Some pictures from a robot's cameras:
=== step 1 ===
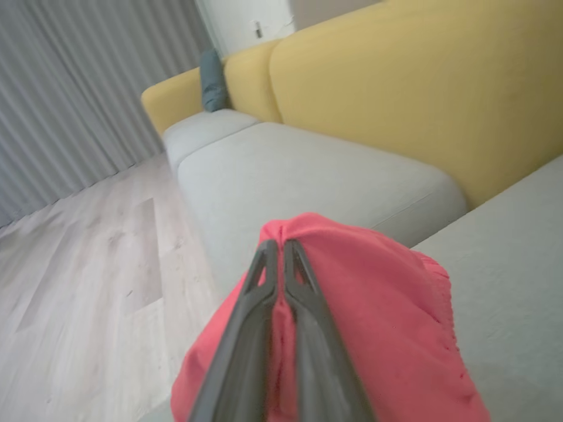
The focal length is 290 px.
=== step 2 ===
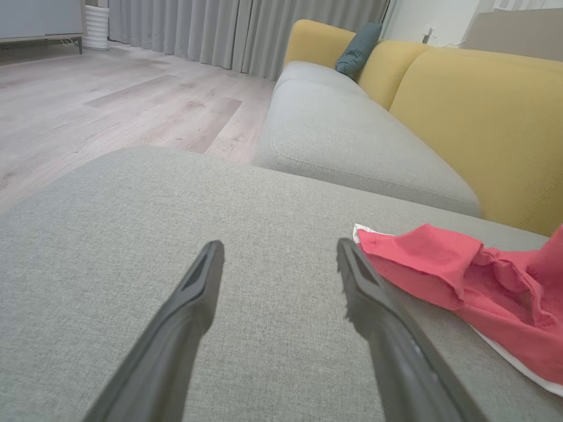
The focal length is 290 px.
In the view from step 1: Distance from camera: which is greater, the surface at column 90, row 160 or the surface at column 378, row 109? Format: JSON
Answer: {"value": "surface at column 90, row 160"}
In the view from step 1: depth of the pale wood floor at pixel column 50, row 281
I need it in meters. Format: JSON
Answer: {"value_m": 1.56}
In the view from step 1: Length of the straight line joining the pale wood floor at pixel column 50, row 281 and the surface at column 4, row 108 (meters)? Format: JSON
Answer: {"value_m": 2.28}
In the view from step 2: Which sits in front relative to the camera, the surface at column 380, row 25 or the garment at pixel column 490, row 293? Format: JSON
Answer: {"value": "garment at pixel column 490, row 293"}
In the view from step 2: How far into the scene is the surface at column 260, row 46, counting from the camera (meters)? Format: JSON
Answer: {"value_m": 3.43}
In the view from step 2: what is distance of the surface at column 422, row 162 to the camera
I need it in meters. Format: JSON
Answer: {"value_m": 0.74}
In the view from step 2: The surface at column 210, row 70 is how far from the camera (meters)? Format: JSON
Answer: {"value_m": 3.20}
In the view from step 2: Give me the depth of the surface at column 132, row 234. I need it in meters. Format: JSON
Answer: {"value_m": 0.26}
